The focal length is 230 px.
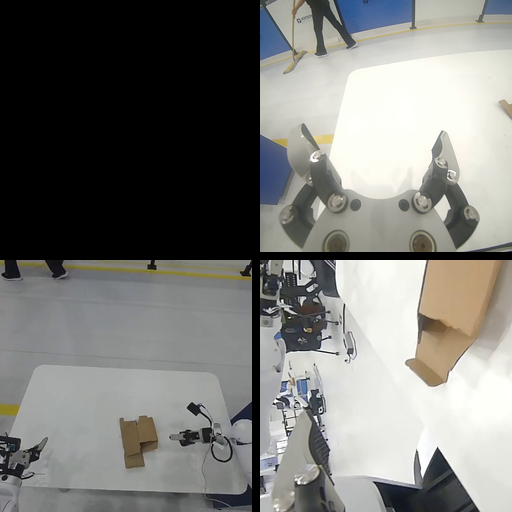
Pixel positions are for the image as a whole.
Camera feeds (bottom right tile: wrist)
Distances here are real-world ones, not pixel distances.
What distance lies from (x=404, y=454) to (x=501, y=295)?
1826mm

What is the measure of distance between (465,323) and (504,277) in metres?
0.057

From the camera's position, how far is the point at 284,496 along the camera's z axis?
0.087 meters

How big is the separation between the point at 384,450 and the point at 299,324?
7.935 feet

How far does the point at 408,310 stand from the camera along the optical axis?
348 millimetres

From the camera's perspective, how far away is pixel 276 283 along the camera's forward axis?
20.04 inches

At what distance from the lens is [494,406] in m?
0.214

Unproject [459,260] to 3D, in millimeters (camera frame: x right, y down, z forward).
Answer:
(61, -100, 186)

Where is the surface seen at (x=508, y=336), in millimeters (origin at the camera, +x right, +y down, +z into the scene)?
(108, -43, 193)

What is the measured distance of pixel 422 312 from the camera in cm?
23.3

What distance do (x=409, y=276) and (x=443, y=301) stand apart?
0.499 ft

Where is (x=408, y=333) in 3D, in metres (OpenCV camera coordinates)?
(0.038, -0.077, 0.355)

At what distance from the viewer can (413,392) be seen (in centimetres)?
36.1

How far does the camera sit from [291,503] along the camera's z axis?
0.275 feet

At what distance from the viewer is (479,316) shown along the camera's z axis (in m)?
0.173

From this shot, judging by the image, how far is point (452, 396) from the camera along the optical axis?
0.894 feet

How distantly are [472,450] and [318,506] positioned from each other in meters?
0.214
